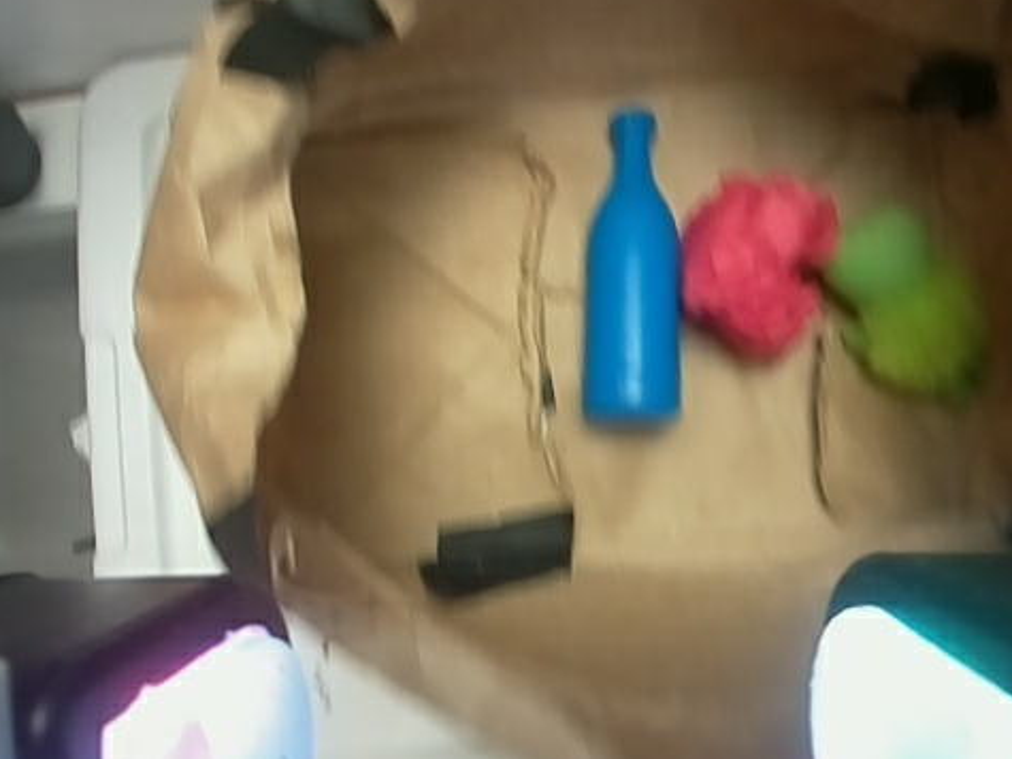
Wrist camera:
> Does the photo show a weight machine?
no
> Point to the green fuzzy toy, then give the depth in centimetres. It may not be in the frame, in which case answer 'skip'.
(912, 308), 23.0 cm
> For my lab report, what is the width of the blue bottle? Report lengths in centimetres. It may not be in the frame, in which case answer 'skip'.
about 3.1 cm
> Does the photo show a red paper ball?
yes
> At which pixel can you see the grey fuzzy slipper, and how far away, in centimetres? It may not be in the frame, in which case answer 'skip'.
skip
